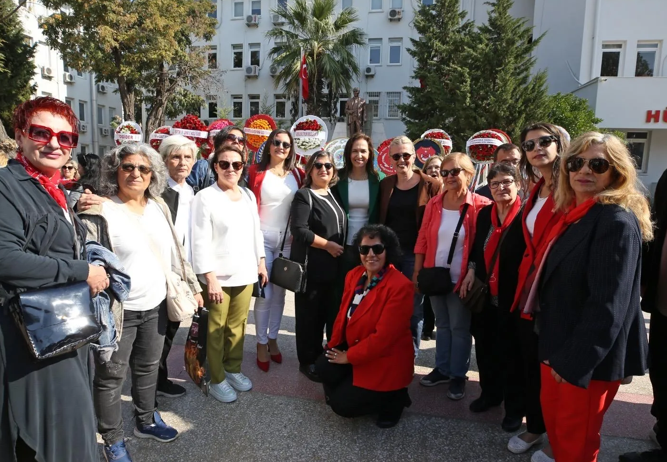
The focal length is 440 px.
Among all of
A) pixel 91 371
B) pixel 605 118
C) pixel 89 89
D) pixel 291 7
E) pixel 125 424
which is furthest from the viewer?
pixel 89 89

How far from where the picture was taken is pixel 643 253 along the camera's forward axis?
2657 millimetres

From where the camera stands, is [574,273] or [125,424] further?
[125,424]

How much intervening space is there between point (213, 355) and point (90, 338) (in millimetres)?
1672

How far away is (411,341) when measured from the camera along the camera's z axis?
3.09 metres

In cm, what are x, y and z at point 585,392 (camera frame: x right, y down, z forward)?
(113, 73, 203)

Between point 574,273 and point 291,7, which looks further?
point 291,7

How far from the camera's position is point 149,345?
2.59 meters

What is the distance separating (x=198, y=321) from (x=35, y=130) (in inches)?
62.8

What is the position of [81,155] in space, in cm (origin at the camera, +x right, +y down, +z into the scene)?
(-190, -56, 327)

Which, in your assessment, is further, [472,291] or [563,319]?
[472,291]

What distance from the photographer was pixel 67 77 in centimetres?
2587

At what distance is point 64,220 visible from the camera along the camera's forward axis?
1764mm

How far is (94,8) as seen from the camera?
15617 millimetres

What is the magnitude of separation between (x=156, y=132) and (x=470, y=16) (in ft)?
74.0

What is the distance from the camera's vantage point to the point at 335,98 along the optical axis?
24793 millimetres

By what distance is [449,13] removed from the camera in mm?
20772

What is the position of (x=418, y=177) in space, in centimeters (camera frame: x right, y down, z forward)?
(74, -47, 395)

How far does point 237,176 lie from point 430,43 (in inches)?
764

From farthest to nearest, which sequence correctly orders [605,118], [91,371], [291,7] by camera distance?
[291,7] → [605,118] → [91,371]

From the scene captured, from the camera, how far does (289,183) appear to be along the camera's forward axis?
3.88m

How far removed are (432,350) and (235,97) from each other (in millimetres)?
27436

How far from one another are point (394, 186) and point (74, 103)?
2963 centimetres
